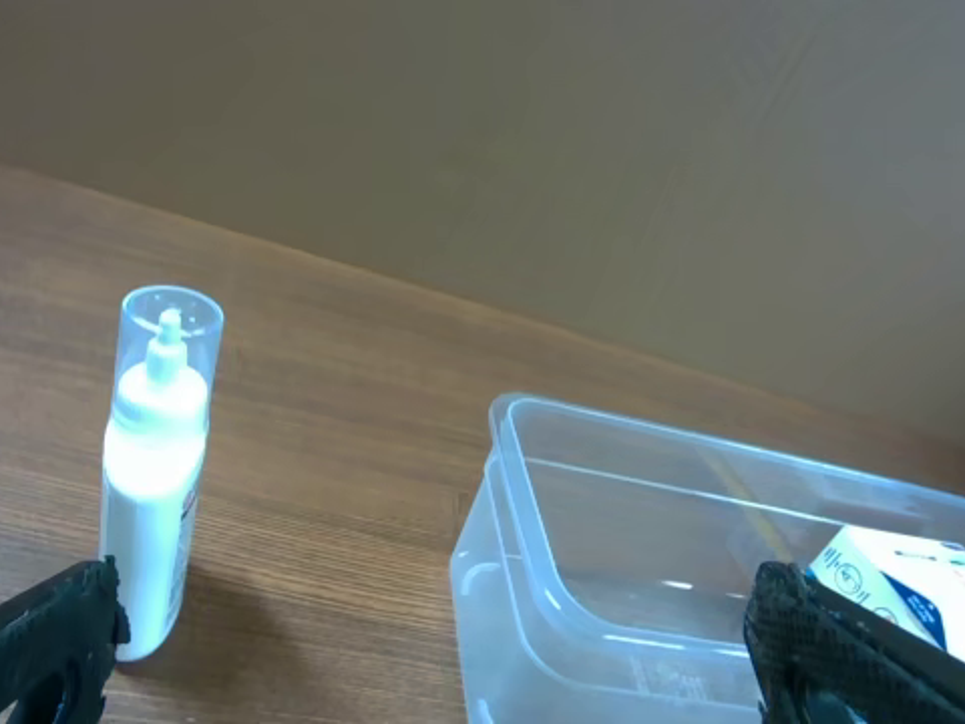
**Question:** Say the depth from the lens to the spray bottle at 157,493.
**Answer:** 19.7 centimeters

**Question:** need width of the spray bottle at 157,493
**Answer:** 2.9 centimeters

